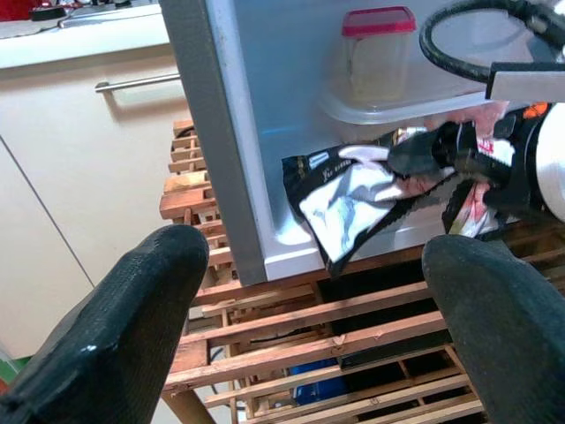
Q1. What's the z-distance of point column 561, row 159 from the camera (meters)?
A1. 0.171 m from the camera.

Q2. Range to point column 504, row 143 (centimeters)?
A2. Looks like 19.7 cm.

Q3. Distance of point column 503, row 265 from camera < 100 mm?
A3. Yes

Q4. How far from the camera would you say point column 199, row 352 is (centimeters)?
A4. Roughly 25.3 cm.

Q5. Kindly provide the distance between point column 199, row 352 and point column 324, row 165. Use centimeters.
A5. Straight line: 16.5 cm.

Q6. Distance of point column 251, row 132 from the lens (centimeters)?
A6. Somewhere near 22.6 cm.

